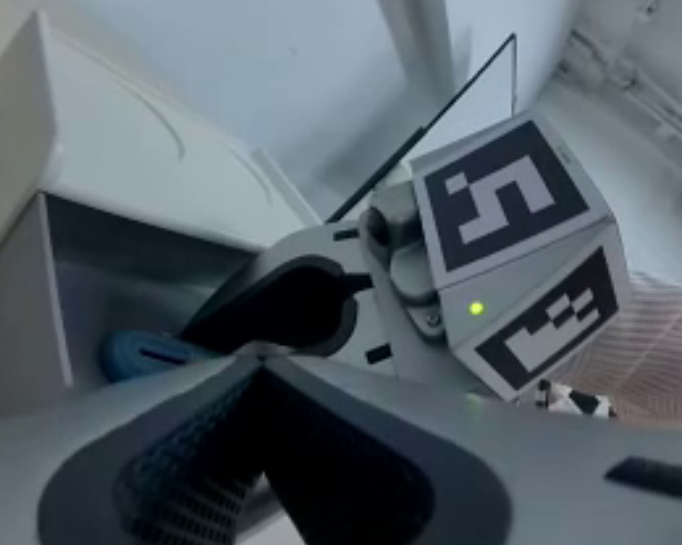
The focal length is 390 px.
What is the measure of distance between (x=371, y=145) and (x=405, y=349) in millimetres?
1982

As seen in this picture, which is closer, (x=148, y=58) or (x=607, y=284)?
(x=607, y=284)

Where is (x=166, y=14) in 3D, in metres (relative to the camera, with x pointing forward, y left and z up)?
(0.654, 0.360, 0.533)

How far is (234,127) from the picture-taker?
3.753 feet

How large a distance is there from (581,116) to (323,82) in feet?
10.502

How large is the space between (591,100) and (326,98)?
3.246 metres

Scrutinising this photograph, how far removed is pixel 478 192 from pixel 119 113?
18.2cm

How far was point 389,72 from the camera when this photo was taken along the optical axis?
4.995ft

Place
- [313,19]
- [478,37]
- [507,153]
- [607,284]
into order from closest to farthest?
1. [607,284]
2. [507,153]
3. [313,19]
4. [478,37]

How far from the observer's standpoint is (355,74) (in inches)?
53.61

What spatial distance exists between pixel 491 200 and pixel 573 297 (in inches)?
1.90

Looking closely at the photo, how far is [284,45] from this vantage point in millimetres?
983

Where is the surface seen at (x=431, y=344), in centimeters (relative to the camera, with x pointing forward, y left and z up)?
(17.4, -3.8, -3.1)

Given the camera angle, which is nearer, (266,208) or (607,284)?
(607,284)

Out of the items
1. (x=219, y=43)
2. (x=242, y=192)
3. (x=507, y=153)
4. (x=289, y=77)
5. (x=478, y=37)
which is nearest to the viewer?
(x=507, y=153)

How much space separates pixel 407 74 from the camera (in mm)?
1652

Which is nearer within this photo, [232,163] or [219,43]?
[232,163]

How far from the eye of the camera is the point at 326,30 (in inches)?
41.19

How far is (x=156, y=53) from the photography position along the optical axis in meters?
0.721

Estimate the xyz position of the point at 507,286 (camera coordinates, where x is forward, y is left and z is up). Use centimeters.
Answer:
(13.9, -5.7, -0.7)

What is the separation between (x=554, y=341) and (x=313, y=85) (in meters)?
1.282

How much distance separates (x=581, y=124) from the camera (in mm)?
3353

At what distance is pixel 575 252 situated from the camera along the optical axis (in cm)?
12.7
